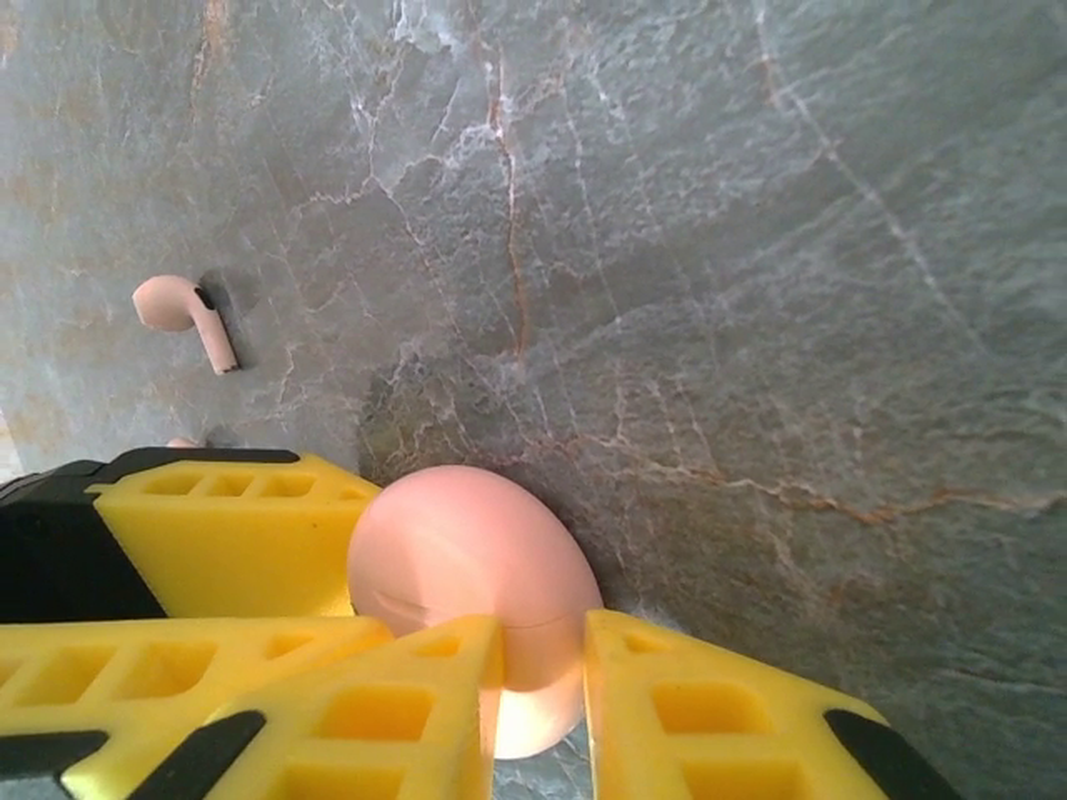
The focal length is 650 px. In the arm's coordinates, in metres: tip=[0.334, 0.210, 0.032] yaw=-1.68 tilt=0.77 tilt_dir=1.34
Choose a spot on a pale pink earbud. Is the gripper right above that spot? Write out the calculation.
Pale pink earbud: pixel (172, 304)
Going straight down, the gripper lands at: (552, 632)
Offset right in the image: about -0.137 m
Offset up in the image: about 0.027 m
Image right, in the arm's axes = (cos(yaw), sin(yaw)) = (cos(-1.68), sin(-1.68)) = (-0.109, -0.994)
Image up, in the arm's axes = (-sin(yaw), cos(yaw)) = (0.994, -0.109)
Move = offset right * image right + offset up * image up = -0.137 * (-0.109, -0.994) + 0.027 * (0.994, -0.109) = (0.042, 0.133) m
Target = tip + move = (0.334, 0.210) + (0.042, 0.133) = (0.376, 0.343) m
Length of the move = sqrt(0.042^2 + 0.133^2) = 0.139 m
Lined up (within 0.02 m)? 0.139 >= 0.02, so no
